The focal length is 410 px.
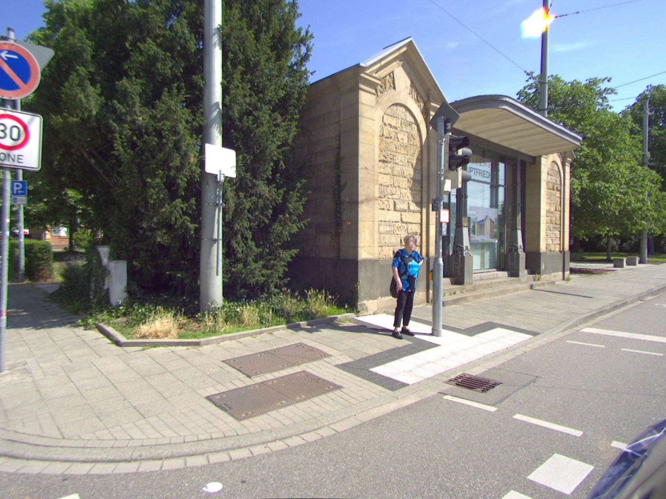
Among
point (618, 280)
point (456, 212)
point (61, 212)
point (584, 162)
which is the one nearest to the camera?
point (61, 212)

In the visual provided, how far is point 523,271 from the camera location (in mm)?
13046

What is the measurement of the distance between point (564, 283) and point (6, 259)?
17226mm

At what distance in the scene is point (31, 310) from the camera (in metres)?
6.42

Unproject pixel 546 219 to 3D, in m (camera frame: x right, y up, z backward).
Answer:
(7.25, 1.00, -14.62)

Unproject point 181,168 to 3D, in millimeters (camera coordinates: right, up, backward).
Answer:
(-2295, 1188, -6114)

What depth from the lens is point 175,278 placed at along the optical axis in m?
6.09

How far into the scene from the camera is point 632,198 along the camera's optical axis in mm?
17930

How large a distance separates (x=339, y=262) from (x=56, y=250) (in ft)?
15.8

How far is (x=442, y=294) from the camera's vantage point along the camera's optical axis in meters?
9.52

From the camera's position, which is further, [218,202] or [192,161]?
[218,202]

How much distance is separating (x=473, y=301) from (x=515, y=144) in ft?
19.4

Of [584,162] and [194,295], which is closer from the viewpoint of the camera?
[194,295]

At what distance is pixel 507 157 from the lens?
12.8 m

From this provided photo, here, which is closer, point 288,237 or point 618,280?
point 288,237

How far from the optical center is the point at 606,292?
478 inches

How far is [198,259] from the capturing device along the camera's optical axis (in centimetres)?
683

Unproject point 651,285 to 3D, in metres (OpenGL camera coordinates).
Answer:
(10.67, -1.14, -14.69)

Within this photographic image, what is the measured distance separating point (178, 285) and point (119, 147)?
2066mm

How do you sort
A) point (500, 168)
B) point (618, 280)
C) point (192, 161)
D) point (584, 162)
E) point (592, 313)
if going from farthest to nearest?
point (584, 162), point (618, 280), point (500, 168), point (592, 313), point (192, 161)

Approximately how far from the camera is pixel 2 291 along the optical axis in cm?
894

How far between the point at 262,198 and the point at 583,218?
18.6 m

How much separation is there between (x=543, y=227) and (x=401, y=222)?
7.73 m
